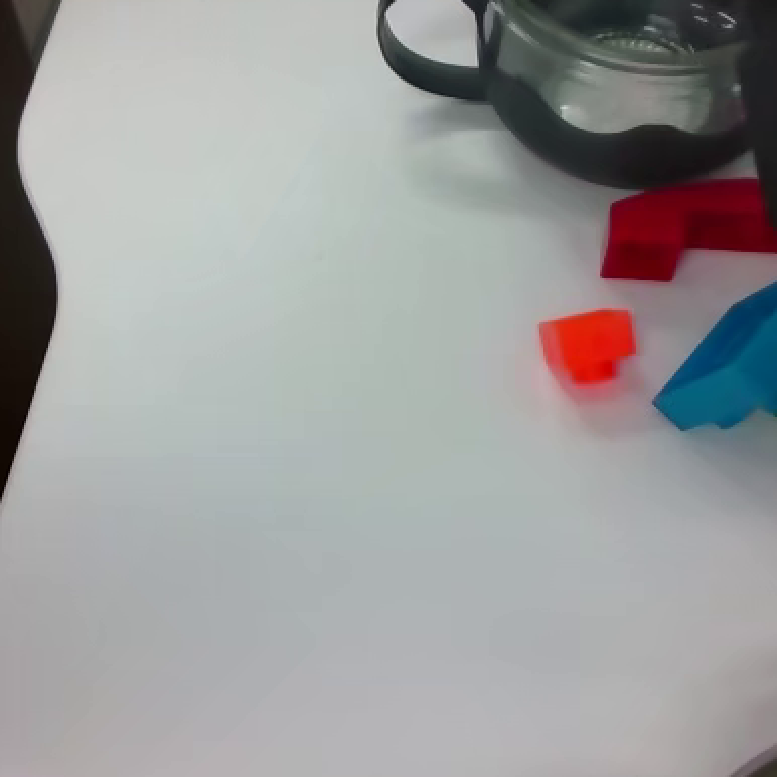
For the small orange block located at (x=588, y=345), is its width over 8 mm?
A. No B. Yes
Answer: B. Yes
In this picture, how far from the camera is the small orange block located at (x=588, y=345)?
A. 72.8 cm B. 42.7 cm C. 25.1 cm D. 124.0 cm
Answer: C. 25.1 cm
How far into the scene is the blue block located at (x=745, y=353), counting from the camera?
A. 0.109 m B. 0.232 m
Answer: B. 0.232 m
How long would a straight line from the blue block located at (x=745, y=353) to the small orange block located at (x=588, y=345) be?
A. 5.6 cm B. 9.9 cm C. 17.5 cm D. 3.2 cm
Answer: D. 3.2 cm
